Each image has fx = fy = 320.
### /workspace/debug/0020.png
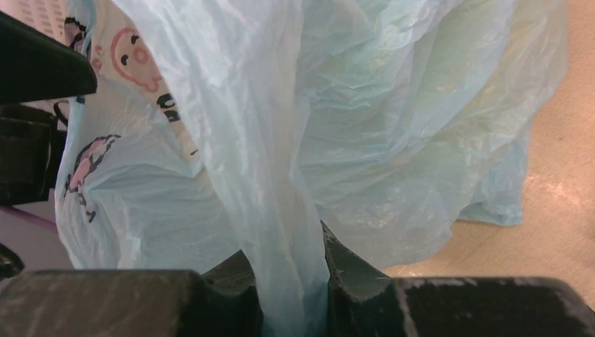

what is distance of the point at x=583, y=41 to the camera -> Around 18.9 centimeters
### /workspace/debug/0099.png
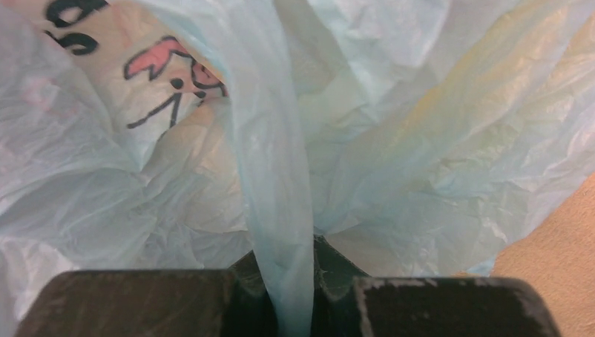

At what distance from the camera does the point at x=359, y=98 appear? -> Around 14.0 centimeters
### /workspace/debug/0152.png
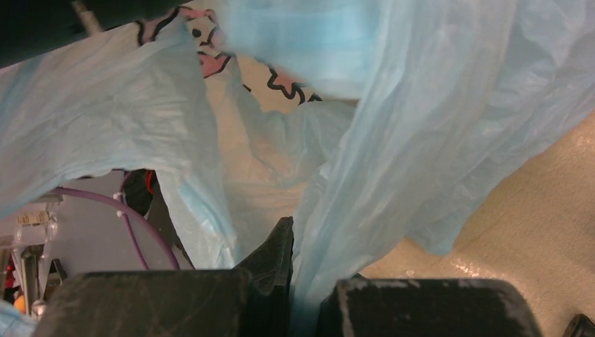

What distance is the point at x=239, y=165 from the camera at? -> Around 20.7 centimeters
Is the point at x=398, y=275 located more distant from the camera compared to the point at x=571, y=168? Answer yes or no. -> Yes
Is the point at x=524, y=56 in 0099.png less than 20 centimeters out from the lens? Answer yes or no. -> Yes
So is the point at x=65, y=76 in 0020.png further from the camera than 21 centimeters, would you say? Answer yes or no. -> No
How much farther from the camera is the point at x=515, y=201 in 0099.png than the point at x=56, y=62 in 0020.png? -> 2.9 centimeters
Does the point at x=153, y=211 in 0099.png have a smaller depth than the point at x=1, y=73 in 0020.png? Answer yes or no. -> No
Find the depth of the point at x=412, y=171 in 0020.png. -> Around 17.8 centimeters
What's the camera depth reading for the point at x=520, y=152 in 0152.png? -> Around 16.8 centimeters
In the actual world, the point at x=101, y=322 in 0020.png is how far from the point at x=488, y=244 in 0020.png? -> Around 22.8 centimeters
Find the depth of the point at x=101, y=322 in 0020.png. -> Around 3.1 centimeters
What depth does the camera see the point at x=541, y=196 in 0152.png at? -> Around 17.1 centimeters
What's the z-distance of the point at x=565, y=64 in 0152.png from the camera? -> Around 15.5 centimeters
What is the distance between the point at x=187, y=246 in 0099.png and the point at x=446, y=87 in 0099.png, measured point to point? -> Around 13.9 centimeters
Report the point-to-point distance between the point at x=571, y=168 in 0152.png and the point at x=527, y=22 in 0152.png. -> Around 7.8 centimeters
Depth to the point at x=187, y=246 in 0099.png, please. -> Around 14.9 centimeters
